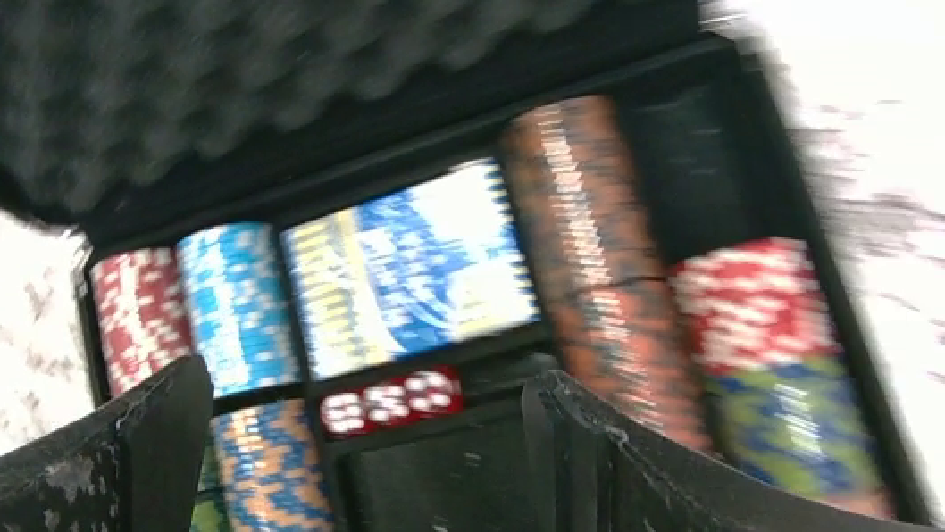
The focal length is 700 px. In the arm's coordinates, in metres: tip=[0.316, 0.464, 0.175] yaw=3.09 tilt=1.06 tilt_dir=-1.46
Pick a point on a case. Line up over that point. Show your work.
Case: at (138, 56)
Going straight down, the gripper lands at: (477, 402)
Offset right in the picture ≈ -0.095 m
Offset up in the picture ≈ 0.115 m
Picture right, in the arm's axes = (cos(yaw), sin(yaw)) = (cos(3.09), sin(3.09)) = (-0.999, 0.052)
Picture up, in the arm's axes = (-sin(yaw), cos(yaw)) = (-0.052, -0.999)
Move = offset right · picture right + offset up · picture up = -0.095 · (-0.999, 0.052) + 0.115 · (-0.052, -0.999) = (0.089, -0.120) m
New position = tip + move = (0.316, 0.464) + (0.089, -0.120) = (0.405, 0.344) m
Length of the move = √(0.089² + (-0.120)²) = 0.149 m
Lined up already (within 0.02 m)? 0.149 ≥ 0.02, so no
